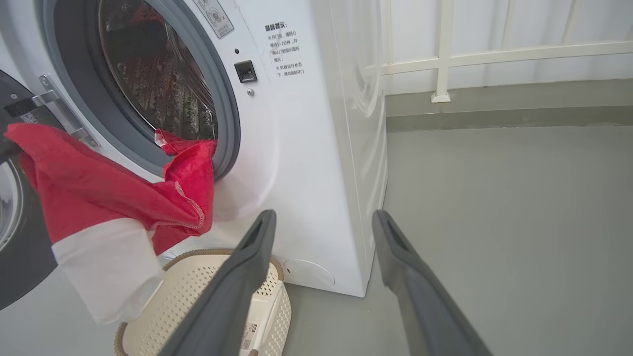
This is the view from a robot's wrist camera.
The z-distance from the camera to the white railing near (x=444, y=54) is 81.3 cm.
Point (x=490, y=214) appears at a camera distance of 53.9 cm.
The camera is separated from point (x=356, y=245) by 36.0 cm.
In camera coordinates, point (x=205, y=274) has a depth of 51.9 cm.
The z-distance from the camera to point (x=542, y=157) is 63.8 cm.
